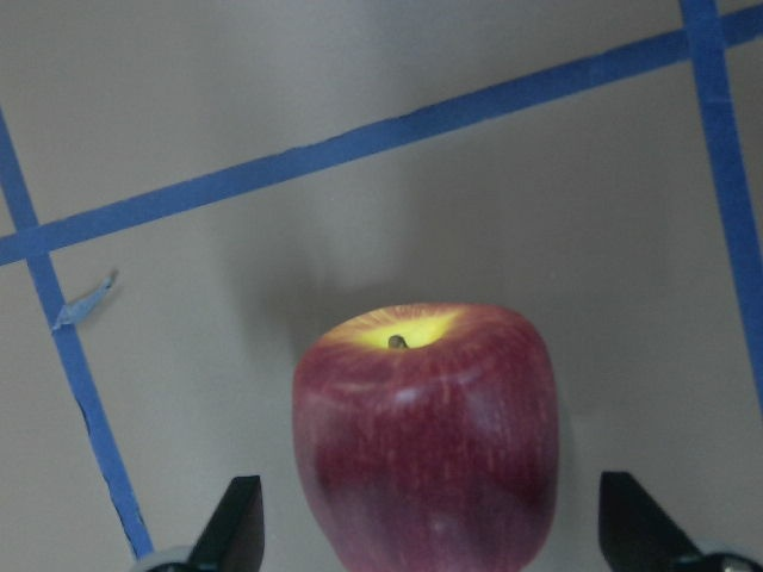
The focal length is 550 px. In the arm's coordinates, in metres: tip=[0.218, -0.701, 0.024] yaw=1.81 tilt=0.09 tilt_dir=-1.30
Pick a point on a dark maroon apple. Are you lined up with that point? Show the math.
Dark maroon apple: at (425, 411)
Spot straight below the gripper: (427, 486)
Error right in the picture ≈ -0.001 m
Error up in the picture ≈ 0.026 m
Picture right, in the arm's axes = (cos(yaw), sin(yaw)) = (cos(1.81), sin(1.81)) = (-0.237, 0.972)
Picture up, in the arm's axes = (-sin(yaw), cos(yaw)) = (-0.972, -0.237)
Move = error right × picture right + error up × picture up = -0.001 × (-0.237, 0.972) + 0.026 × (-0.972, -0.237) = (-0.025, -0.007) m
New position = tip + move = (0.218, -0.701) + (-0.025, -0.007) = (0.193, -0.708) m
Length of the move = √((-0.025)² + (-0.007)²) = 0.026 m
Lined up (within 0.02 m)? 0.026 ≥ 0.02, so no
